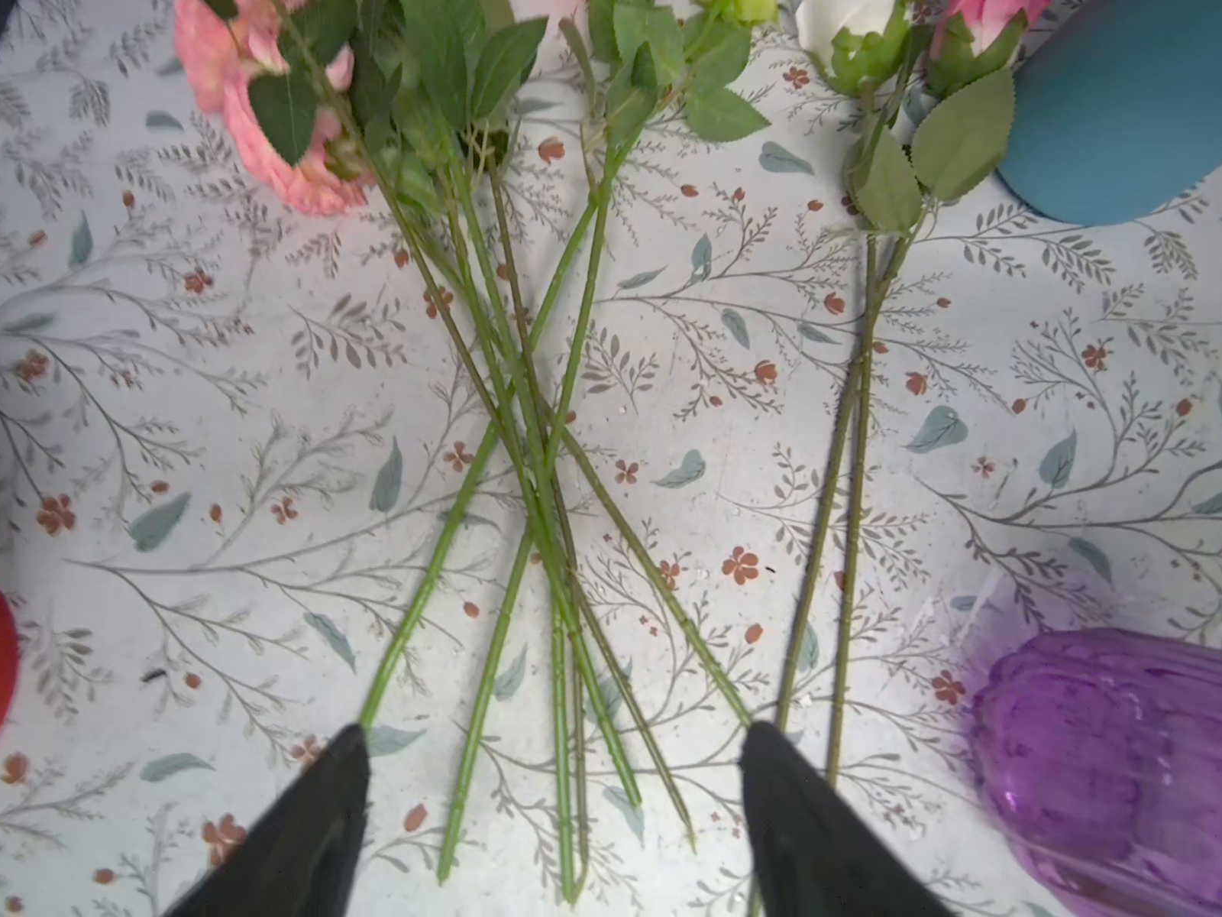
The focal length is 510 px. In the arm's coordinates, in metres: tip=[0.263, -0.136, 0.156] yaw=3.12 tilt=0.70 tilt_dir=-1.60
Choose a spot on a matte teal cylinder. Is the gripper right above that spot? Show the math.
Matte teal cylinder: at (1152, 90)
Spot straight below the gripper: (547, 657)
Offset right in the image ≈ 0.259 m
Offset up in the image ≈ 0.221 m
Image right, in the arm's axes = (cos(yaw), sin(yaw)) = (cos(3.12), sin(3.12)) = (-1.000, 0.022)
Image up, in the arm's axes = (-sin(yaw), cos(yaw)) = (-0.022, -1.000)
Move = offset right * image right + offset up * image up = 0.259 * (-1.000, 0.022) + 0.221 * (-0.022, -1.000) = (-0.264, -0.215) m
New position = tip + move = (0.263, -0.136) + (-0.264, -0.215) = (-0.001, -0.351) m
Length of the move = sqrt((-0.264)^2 + (-0.215)^2) = 0.340 m
Lined up (within 0.02 m)? 0.340 >= 0.02, so no
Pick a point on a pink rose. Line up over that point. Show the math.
Pink rose: at (306, 186)
Spot straight below the gripper: (547, 657)
Offset right in the image ≈ -0.117 m
Offset up in the image ≈ 0.210 m
Image right, in the arm's axes = (cos(yaw), sin(yaw)) = (cos(3.12), sin(3.12)) = (-1.000, 0.022)
Image up, in the arm's axes = (-sin(yaw), cos(yaw)) = (-0.022, -1.000)
Move = offset right * image right + offset up * image up = -0.117 * (-1.000, 0.022) + 0.210 * (-0.022, -1.000) = (0.112, -0.213) m
New position = tip + move = (0.263, -0.136) + (0.112, -0.213) = (0.375, -0.349) m
Length of the move = sqrt(0.112^2 + (-0.213)^2) = 0.241 m
Already lined up (within 0.02 m)? 0.241 >= 0.02, so no
